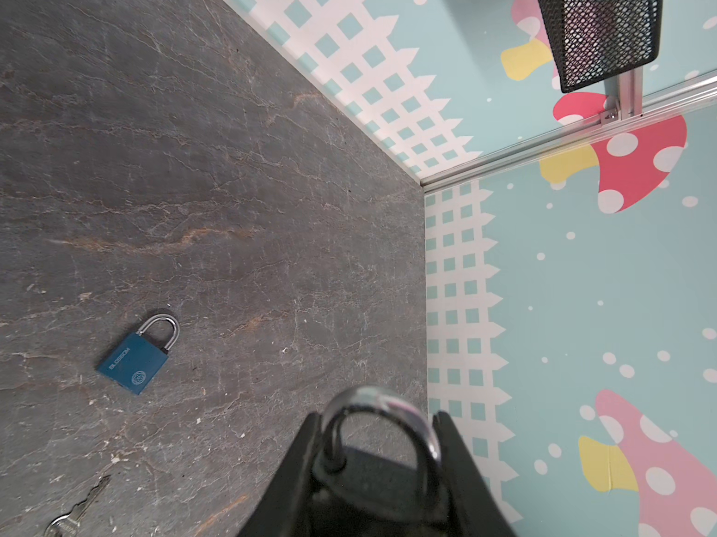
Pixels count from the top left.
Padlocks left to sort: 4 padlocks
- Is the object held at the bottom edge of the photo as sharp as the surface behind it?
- No, it's blurrier.
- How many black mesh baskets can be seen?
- There is one black mesh basket.
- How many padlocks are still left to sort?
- 4 padlocks
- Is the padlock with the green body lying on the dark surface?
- The padlock lying on the dark surface has a blue body, not a green one.
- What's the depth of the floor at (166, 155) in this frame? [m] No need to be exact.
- Approx. 0.32m
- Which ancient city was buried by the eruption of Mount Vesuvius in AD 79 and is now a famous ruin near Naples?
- Pompeii was buried by that eruption.
